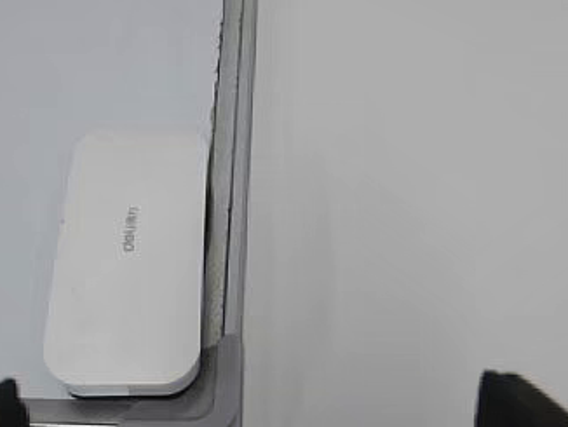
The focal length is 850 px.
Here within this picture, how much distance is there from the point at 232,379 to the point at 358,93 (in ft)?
0.60

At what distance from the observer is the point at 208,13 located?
487mm

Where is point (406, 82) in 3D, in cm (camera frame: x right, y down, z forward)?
(6.5, -6.9, 46.2)

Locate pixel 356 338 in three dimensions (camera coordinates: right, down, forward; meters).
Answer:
(0.031, 0.054, 0.368)

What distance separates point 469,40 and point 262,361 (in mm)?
228

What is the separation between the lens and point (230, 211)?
39.9cm

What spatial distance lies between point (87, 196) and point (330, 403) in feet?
0.45

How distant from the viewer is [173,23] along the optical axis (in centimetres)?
48.1

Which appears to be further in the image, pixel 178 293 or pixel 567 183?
pixel 567 183

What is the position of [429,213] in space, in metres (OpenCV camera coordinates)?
(0.069, 0.000, 0.409)

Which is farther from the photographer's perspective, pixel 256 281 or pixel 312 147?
pixel 312 147

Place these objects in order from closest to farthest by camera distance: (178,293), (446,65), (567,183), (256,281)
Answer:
1. (178,293)
2. (256,281)
3. (567,183)
4. (446,65)

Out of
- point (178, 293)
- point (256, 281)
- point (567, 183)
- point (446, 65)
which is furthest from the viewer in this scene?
point (446, 65)

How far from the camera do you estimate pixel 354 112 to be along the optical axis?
449 mm

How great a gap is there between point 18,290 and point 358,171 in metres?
0.17

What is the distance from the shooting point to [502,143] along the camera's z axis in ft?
1.43

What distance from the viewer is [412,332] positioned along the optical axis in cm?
37.0

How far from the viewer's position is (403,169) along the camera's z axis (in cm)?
42.5

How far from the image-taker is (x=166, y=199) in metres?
0.37

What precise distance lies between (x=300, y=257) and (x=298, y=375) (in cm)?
6.0

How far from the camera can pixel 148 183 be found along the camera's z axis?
0.38 meters

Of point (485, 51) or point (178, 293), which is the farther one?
point (485, 51)

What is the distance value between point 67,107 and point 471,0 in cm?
23.7
